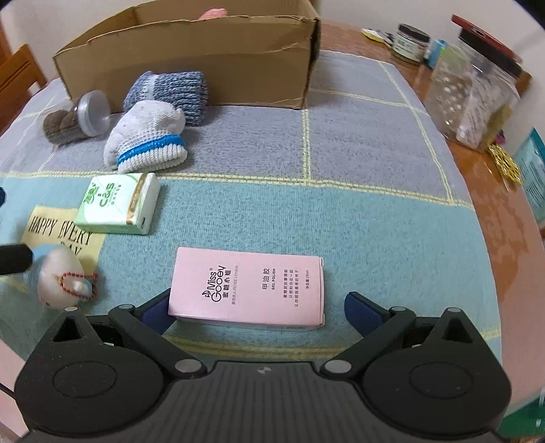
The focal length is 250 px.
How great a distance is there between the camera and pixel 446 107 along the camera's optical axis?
0.787 feet

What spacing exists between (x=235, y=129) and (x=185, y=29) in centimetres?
11.1

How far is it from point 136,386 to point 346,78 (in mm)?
380

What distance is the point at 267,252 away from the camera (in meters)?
0.17

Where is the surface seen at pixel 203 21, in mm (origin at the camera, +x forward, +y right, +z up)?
(153, -51, 180)

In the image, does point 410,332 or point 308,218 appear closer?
point 410,332

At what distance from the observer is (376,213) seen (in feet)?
0.60

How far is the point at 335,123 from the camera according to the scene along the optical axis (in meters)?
0.23

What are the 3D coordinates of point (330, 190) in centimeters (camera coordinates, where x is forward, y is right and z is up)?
(19.3, 5.2, 3.4)

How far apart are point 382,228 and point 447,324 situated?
119mm

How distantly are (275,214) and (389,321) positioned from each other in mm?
118

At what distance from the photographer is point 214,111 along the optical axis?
24.1 centimetres

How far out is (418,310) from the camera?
0.15m

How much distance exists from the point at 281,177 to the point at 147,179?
10.4 centimetres

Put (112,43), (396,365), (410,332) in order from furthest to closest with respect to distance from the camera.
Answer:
(112,43) → (410,332) → (396,365)

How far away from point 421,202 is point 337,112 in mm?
132

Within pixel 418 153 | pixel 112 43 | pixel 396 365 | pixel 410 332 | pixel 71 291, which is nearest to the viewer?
pixel 396 365

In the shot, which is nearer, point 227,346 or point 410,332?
point 410,332

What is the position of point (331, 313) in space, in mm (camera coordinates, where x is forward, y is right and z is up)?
(148, 42, -49)

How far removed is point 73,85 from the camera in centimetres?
19.8

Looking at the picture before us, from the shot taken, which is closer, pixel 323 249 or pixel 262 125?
pixel 323 249

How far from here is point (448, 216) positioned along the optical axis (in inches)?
7.29

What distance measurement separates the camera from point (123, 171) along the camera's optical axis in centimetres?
17.8
